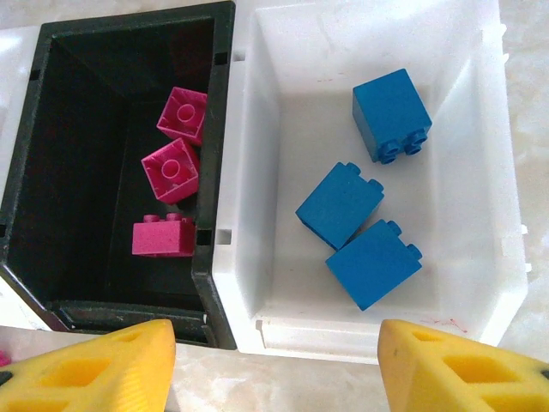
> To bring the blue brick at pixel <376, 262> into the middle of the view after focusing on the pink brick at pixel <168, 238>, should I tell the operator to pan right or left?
right
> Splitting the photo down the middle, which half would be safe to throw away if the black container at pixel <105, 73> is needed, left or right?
right
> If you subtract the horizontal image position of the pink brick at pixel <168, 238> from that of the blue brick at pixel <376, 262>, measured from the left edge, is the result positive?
yes
